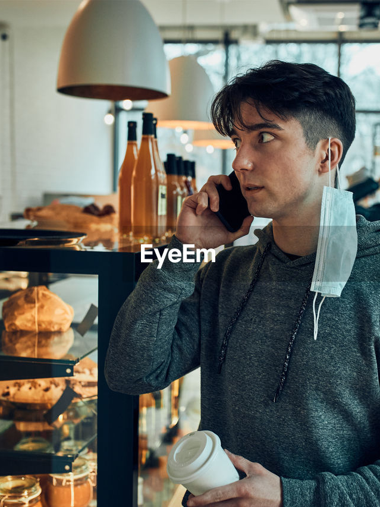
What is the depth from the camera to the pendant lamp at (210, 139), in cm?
343.0
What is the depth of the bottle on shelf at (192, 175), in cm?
173.9
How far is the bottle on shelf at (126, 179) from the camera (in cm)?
139.4
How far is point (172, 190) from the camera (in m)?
1.508
